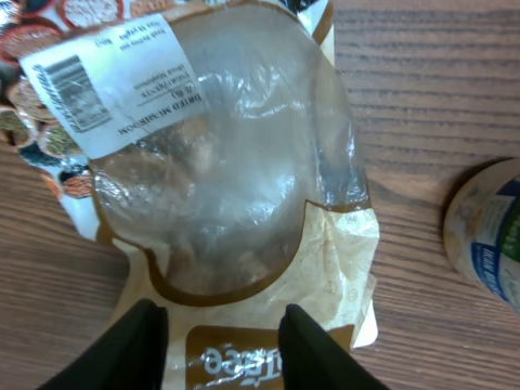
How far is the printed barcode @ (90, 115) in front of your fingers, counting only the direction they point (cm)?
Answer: 5.3 cm
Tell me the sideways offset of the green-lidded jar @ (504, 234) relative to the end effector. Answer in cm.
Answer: 11.1 cm right
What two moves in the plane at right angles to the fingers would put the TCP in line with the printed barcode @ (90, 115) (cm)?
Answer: 4.5 cm left; 4.3 cm up
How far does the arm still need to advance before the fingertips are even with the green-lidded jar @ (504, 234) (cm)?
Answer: 4.4 cm
